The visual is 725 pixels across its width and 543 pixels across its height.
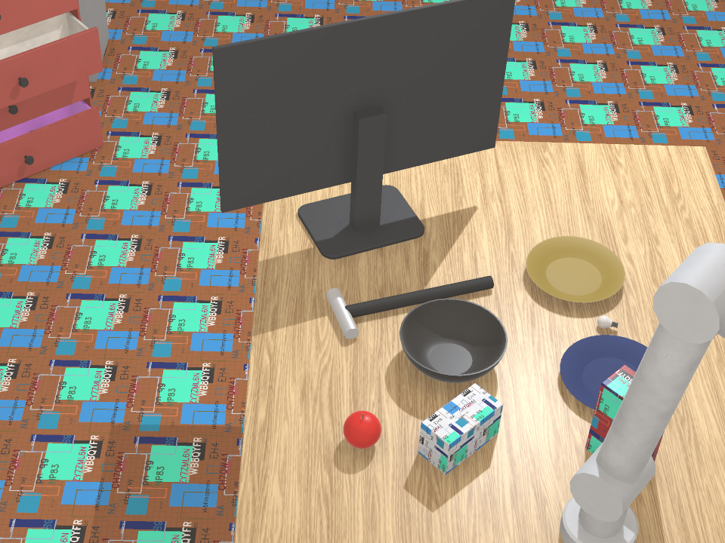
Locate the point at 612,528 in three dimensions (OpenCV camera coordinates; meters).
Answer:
(0.379, 0.389, 1.855)

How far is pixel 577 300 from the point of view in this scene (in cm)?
227.6

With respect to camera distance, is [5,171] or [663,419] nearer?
[663,419]

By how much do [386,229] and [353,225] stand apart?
0.217 ft

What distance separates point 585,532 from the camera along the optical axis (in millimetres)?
1876

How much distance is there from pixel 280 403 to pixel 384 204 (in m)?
0.562

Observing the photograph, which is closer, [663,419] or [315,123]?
[663,419]

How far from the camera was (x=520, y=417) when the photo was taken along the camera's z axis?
6.850 ft

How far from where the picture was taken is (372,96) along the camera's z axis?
7.362 feet

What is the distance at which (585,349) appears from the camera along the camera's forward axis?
2.195 m

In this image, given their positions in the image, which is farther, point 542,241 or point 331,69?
point 542,241

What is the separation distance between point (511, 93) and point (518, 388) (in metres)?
2.127

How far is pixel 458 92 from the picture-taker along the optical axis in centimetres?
232.4

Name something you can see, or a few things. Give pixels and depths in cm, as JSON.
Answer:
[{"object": "bulb", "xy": [606, 322], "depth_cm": 223.8}, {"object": "plate", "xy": [575, 269], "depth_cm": 236.5}]

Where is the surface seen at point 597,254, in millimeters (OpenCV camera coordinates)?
(457, -33, 2384)

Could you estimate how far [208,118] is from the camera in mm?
3924

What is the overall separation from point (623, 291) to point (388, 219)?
48.0cm

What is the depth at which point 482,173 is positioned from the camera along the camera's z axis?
258.4 centimetres
